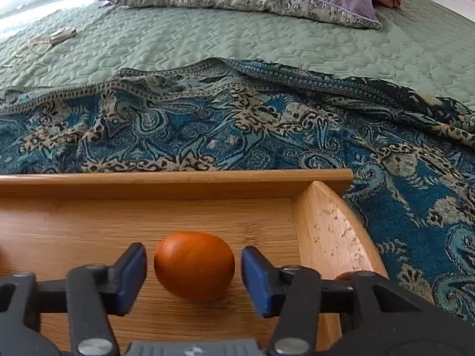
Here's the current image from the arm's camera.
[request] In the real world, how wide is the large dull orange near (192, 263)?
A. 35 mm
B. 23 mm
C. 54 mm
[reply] A.
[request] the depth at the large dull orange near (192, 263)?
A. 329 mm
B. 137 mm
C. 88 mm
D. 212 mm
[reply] B.
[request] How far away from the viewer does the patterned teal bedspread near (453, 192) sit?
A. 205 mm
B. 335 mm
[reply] A.
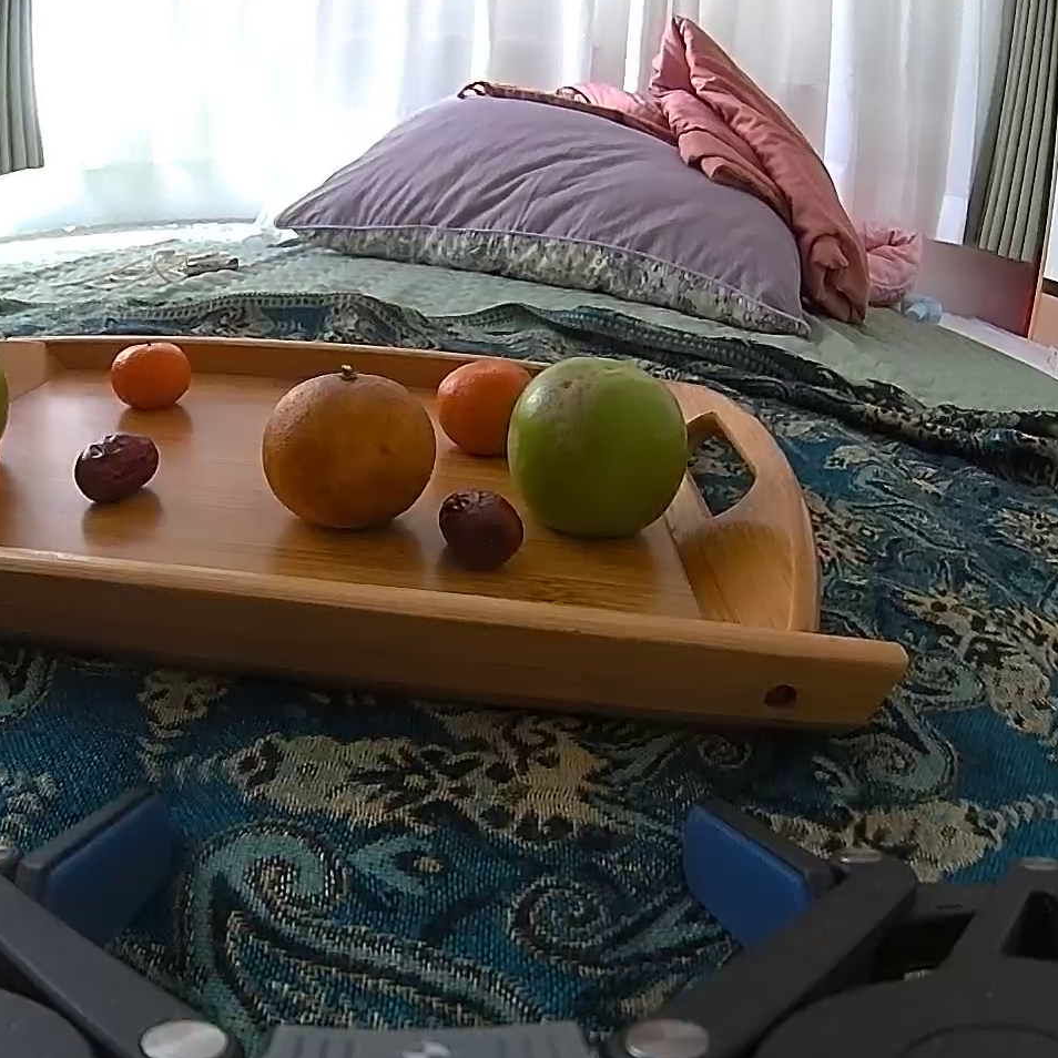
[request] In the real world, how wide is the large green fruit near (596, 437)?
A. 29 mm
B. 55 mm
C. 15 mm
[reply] B.
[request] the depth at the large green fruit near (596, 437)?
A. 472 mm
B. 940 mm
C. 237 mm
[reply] C.
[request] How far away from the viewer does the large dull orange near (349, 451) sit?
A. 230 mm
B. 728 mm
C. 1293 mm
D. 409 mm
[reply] A.
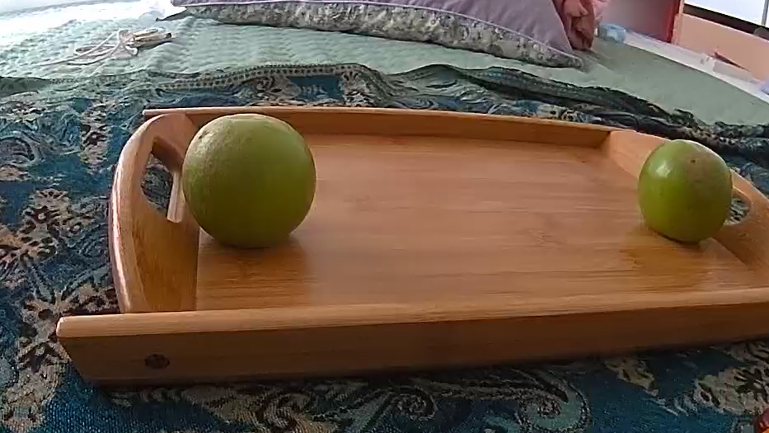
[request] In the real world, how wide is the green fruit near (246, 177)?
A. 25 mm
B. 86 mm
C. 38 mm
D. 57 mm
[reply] D.
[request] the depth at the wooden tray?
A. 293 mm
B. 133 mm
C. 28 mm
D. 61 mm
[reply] A.
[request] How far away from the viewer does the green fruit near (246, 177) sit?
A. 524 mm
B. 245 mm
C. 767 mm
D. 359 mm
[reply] B.
